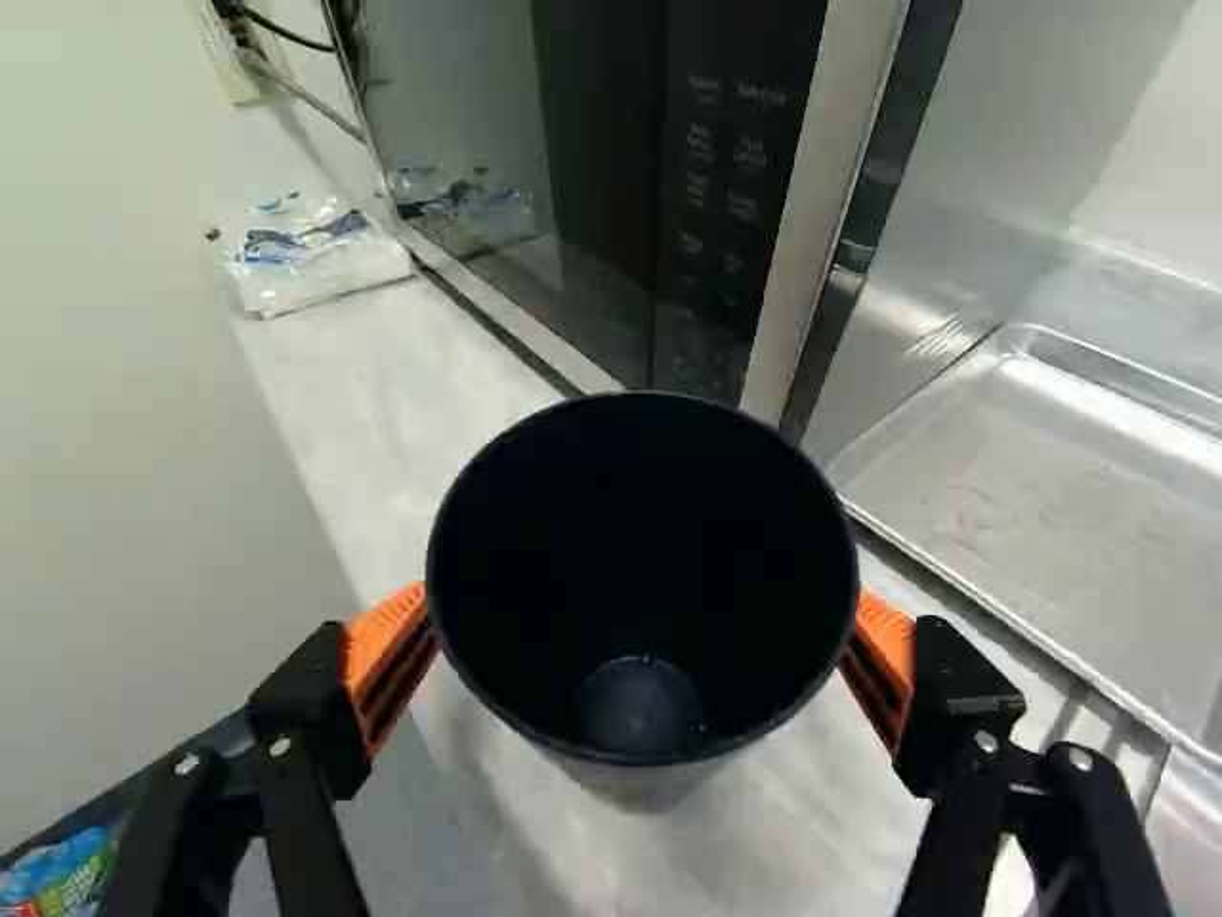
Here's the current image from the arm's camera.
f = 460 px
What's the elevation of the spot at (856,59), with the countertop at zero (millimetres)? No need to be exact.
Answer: 232 millimeters
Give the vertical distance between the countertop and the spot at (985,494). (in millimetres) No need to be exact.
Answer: 0 millimeters
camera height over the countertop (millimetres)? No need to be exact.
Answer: 254 millimeters
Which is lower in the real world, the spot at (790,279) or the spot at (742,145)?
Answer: the spot at (790,279)
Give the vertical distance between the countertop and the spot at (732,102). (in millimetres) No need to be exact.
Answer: 216 millimeters
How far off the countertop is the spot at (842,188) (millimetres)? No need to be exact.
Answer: 202 millimeters
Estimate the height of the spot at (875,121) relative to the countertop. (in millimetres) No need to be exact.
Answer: 219 millimeters
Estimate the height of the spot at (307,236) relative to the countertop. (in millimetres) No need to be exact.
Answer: 43 millimeters
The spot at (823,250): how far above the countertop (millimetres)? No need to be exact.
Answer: 183 millimeters
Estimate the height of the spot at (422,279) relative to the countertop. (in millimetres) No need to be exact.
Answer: 0 millimeters
